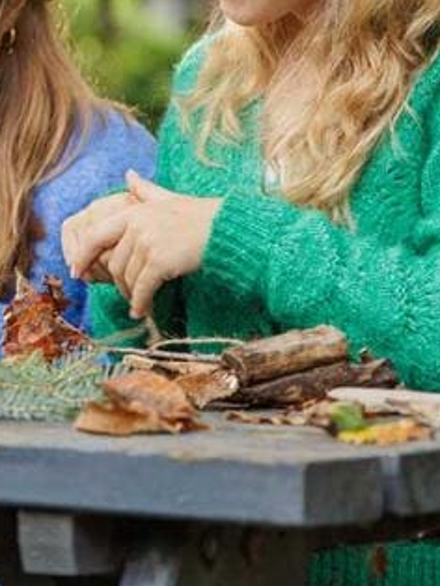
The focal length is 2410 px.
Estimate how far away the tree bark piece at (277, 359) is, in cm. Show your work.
Edges: (226, 368), (346, 338)
Actual span ≈ 13.2 cm
Span in the image = √((346 − 226)² + (368 − 338)²) = 124 px
Depth = focal length × actual span / span in the image = 2410 × 13.2 / 124 = 256.5 cm
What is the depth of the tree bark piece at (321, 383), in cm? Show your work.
Edges: (224, 401), (393, 369)
Actual span ≈ 18.4 cm
Span in the image = √((393 − 224)² + (401 − 369)²) = 172 px
Depth = focal length × actual span / span in the image = 2410 × 18.4 / 172 = 257.8 cm
